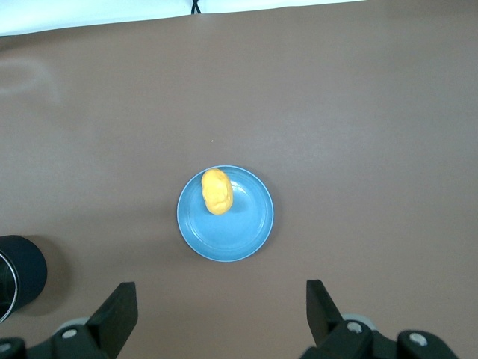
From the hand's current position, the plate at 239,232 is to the right.
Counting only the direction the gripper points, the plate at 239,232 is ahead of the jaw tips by 0.433 metres.
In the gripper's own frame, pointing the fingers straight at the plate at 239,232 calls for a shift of 0.012 metres to the right and 0.100 metres down.
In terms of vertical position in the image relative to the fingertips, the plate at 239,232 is further up.
